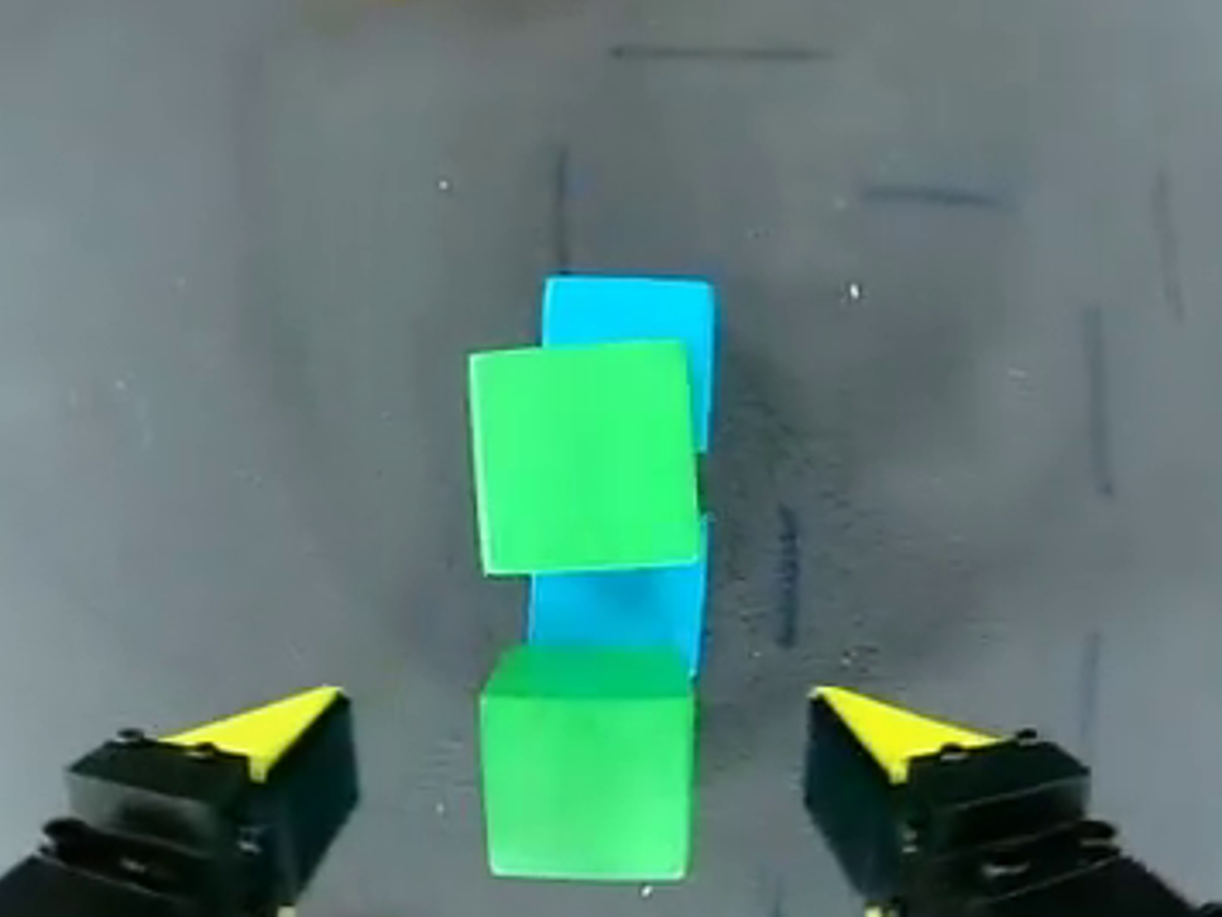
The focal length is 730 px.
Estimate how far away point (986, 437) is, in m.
0.148
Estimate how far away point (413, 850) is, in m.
0.154
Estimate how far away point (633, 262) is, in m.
0.153
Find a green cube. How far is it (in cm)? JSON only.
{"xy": [578, 431], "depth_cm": 9.3}
